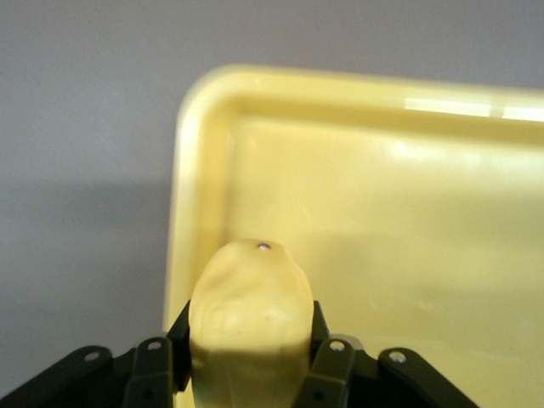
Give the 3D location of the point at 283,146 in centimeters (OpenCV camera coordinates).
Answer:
(0.6, -4.2, 22.8)

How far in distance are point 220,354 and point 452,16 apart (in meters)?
0.230

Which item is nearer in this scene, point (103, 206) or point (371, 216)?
point (371, 216)

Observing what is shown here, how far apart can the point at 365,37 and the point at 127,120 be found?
17.4 centimetres

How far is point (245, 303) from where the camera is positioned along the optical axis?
0.132m

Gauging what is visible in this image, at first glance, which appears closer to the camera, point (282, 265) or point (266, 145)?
point (282, 265)

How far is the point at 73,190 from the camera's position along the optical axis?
0.251 m

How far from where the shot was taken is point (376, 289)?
23.0 centimetres

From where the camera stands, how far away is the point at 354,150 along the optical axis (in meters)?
0.221

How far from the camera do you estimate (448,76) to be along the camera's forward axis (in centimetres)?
20.5

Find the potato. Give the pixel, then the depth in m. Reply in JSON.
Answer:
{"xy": [246, 322], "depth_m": 0.129}

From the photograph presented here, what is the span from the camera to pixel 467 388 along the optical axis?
232mm

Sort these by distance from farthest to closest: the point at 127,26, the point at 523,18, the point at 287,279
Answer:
the point at 127,26, the point at 523,18, the point at 287,279

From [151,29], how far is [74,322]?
0.233m

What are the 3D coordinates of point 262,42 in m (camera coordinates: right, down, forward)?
(-0.008, -0.110, 0.217)

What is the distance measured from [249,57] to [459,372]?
263mm

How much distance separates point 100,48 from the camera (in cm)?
23.3

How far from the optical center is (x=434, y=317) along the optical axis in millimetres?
228
